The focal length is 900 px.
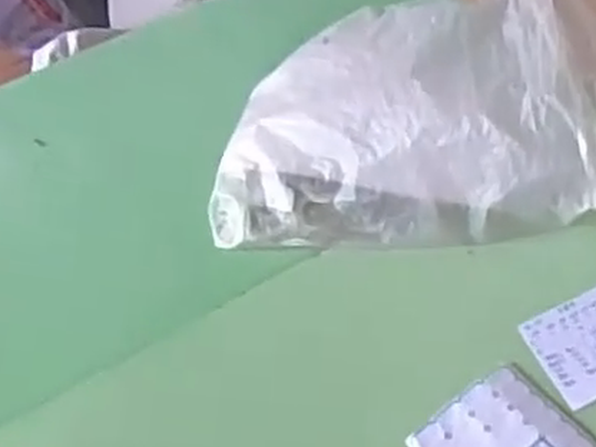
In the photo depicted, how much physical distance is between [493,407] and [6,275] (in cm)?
78.8

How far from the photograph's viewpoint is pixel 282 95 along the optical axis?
39.07 inches

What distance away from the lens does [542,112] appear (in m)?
0.84

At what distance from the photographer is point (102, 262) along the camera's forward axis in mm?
1390

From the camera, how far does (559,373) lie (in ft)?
2.64

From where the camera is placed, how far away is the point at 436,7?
0.94 metres

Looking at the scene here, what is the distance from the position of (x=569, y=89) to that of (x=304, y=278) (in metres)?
0.34

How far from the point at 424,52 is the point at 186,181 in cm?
57.7

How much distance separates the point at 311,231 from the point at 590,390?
0.34 m

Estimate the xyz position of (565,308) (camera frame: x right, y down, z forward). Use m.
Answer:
(0.258, 0.083, 0.847)

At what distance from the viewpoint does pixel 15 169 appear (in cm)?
129.6

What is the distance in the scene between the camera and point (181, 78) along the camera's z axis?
134.6 centimetres

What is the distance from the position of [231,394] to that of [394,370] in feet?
0.59

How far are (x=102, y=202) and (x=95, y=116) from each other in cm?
12.5

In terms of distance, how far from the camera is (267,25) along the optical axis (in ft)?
4.43

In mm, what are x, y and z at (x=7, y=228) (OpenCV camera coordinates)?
(-384, 5, 1311)

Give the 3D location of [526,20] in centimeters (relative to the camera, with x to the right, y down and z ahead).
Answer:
(23.2, -20.8, 89.1)

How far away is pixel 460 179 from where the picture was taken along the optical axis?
889 millimetres
